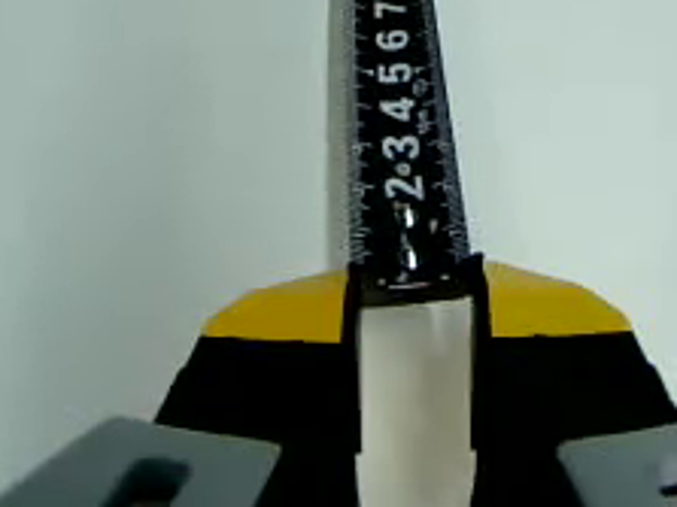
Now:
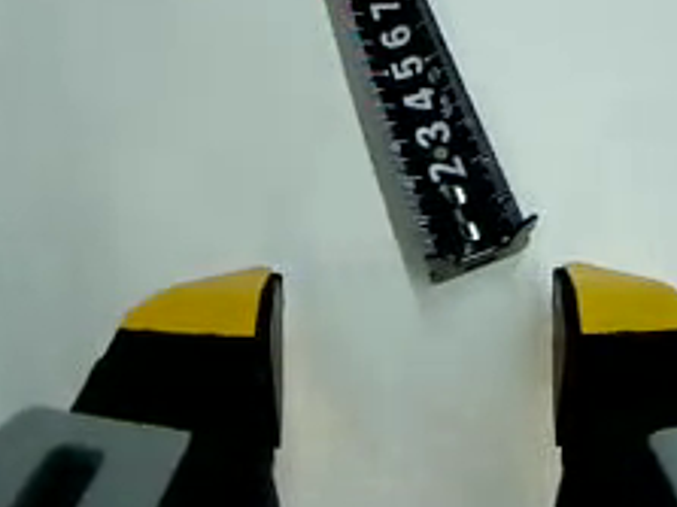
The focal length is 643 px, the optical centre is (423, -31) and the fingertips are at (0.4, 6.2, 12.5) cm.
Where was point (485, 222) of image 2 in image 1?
[428, 252]
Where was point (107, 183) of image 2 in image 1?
[102, 147]
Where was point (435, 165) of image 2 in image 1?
[393, 179]
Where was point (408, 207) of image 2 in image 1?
[350, 215]
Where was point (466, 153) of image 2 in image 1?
[430, 175]
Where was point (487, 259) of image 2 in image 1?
[422, 294]
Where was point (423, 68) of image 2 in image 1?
[411, 77]
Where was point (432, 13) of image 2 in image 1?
[437, 25]
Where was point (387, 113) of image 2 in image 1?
[359, 113]
